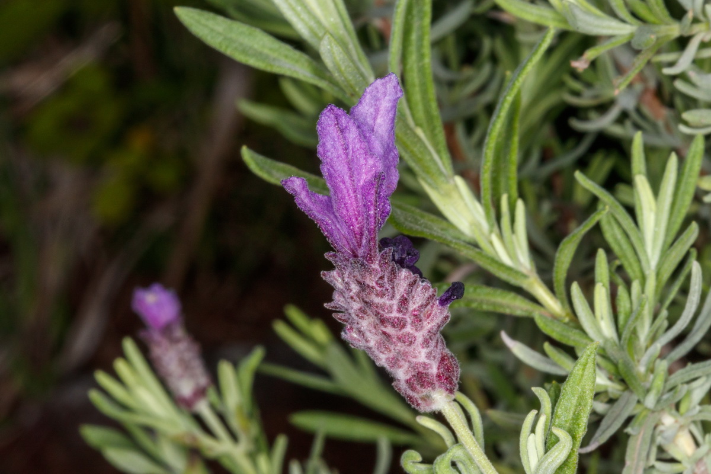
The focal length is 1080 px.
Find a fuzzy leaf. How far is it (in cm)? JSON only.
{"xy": [255, 47], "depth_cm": 13.6}
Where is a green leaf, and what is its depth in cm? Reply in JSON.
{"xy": [501, 121], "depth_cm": 12.6}
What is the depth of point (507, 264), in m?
0.135
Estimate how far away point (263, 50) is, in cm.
13.6
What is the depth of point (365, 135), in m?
0.115
